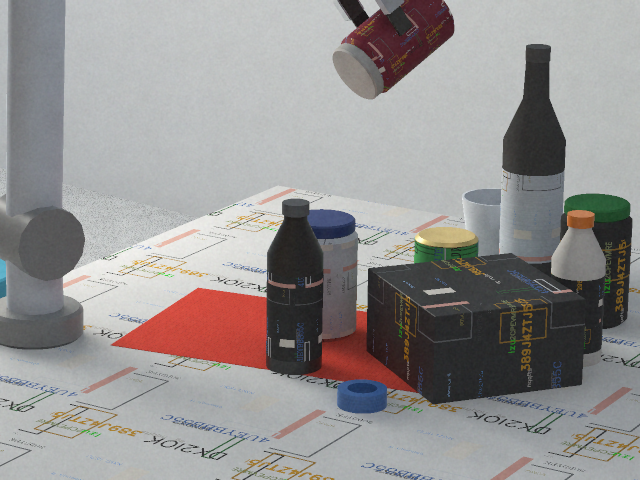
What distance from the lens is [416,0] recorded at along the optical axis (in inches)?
114.03

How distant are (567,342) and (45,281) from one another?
59.2cm

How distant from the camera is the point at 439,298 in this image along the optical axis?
8.436 ft

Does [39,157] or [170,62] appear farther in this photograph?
[170,62]

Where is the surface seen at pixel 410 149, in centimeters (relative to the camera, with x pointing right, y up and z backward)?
(21.3, 21.3, -561.3)

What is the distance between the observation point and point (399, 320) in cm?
260.3

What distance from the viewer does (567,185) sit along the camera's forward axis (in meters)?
5.348

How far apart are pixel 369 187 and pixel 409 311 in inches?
124.01

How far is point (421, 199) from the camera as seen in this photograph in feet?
18.452

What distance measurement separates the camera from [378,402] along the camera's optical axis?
8.258 feet

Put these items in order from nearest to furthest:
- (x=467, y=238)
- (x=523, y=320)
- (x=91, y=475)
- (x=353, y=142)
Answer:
(x=91, y=475), (x=523, y=320), (x=467, y=238), (x=353, y=142)

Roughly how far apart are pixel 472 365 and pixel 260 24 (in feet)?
11.029

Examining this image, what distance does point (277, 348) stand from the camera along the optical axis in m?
2.621

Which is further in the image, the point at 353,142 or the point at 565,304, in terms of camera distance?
the point at 353,142

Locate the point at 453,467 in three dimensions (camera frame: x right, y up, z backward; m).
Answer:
(0.133, -0.226, -2.374)

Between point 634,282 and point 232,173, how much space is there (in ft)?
10.160

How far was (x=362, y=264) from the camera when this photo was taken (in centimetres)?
302.2
